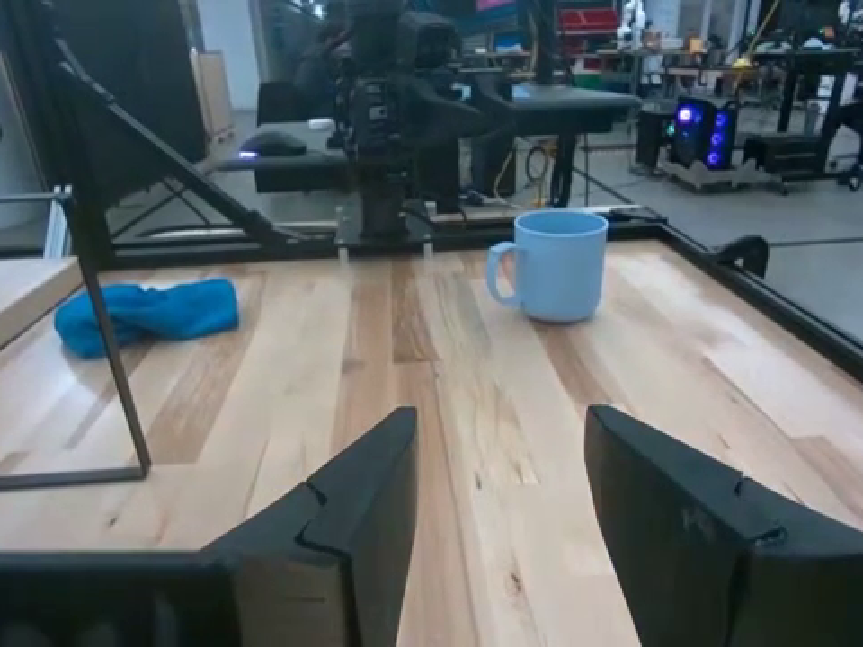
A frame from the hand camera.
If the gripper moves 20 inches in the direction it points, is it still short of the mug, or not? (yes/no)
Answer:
no
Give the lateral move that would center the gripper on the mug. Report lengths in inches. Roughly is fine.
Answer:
Just about 4 inches right.
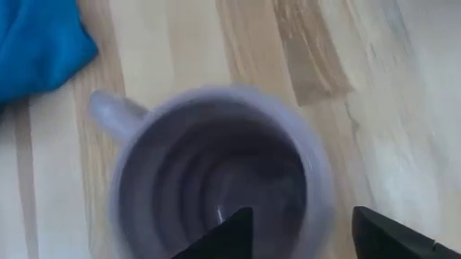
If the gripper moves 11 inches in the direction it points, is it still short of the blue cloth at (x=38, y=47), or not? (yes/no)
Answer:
no
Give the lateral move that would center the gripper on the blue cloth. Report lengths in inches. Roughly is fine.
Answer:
Just about 8 inches left.
